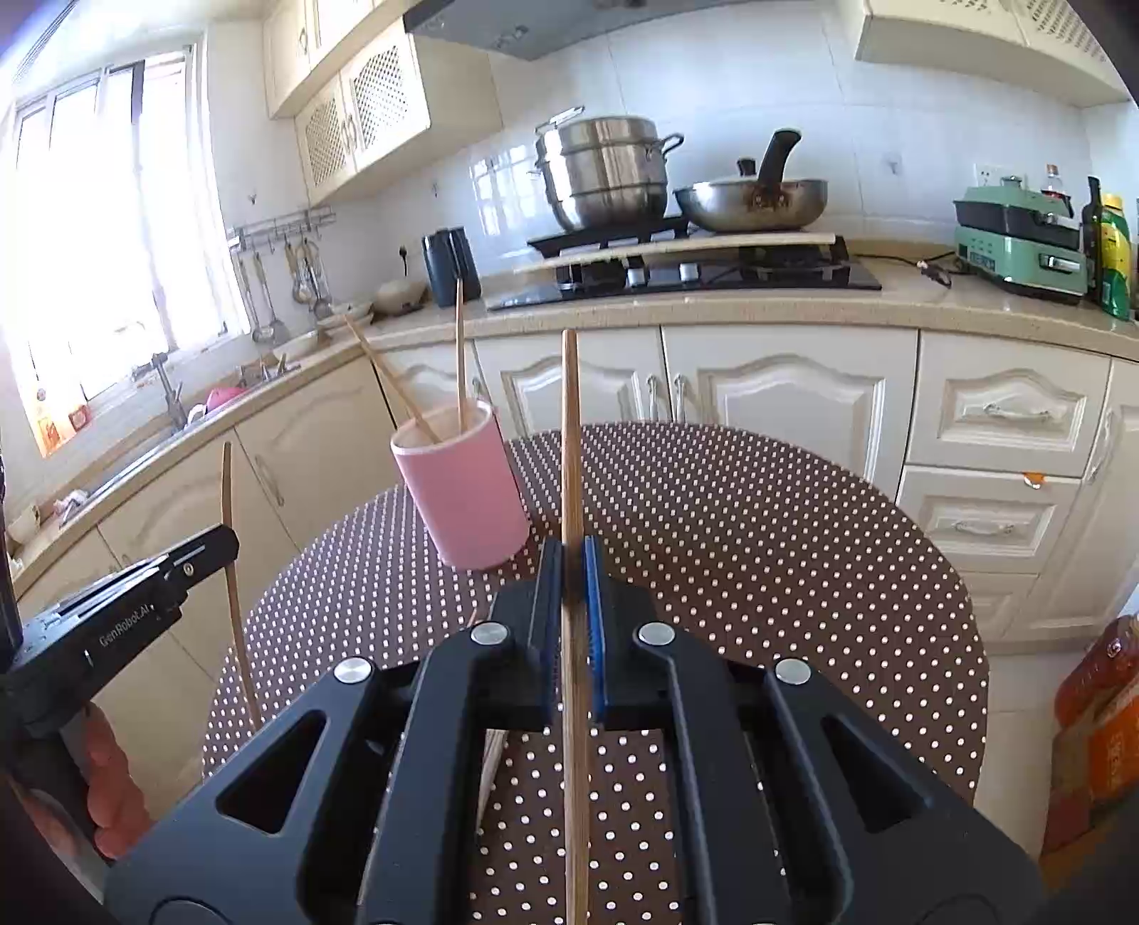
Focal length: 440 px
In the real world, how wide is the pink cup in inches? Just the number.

3.1

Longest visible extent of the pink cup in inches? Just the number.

5.3

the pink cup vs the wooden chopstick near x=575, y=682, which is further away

pink cup

